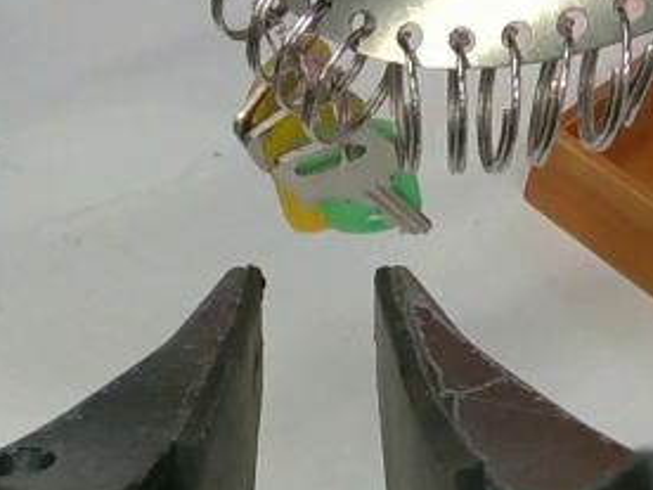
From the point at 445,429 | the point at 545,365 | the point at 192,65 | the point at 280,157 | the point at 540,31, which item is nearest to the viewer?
the point at 445,429

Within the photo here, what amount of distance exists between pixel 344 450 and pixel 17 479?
294 mm

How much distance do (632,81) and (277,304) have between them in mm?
274

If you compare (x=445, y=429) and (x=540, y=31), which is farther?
(x=540, y=31)

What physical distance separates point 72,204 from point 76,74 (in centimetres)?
8.7

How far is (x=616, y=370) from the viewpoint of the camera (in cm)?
37.8

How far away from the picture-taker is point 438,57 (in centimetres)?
13.4

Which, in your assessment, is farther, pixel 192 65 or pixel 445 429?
pixel 192 65

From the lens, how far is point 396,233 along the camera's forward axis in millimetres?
416

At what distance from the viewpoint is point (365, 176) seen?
0.165m

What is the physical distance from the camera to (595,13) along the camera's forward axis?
0.124 m

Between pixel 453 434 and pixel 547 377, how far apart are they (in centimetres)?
30.5

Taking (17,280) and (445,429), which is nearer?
(445,429)

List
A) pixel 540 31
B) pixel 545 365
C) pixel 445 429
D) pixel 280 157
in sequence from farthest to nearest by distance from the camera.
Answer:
pixel 545 365
pixel 280 157
pixel 540 31
pixel 445 429

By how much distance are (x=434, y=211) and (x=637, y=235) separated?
9.0 cm

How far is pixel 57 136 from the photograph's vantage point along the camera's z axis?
449mm

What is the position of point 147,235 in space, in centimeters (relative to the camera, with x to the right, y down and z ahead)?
(-8.0, -0.5, 41.4)

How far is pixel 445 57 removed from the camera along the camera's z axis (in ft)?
0.438

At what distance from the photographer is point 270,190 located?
43.0cm

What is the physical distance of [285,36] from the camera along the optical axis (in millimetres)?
143

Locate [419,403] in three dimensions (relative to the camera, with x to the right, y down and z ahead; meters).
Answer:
(0.009, 0.015, 0.092)

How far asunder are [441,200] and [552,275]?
62mm

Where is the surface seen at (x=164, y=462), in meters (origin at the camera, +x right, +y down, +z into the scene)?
(-0.013, 0.017, 0.074)
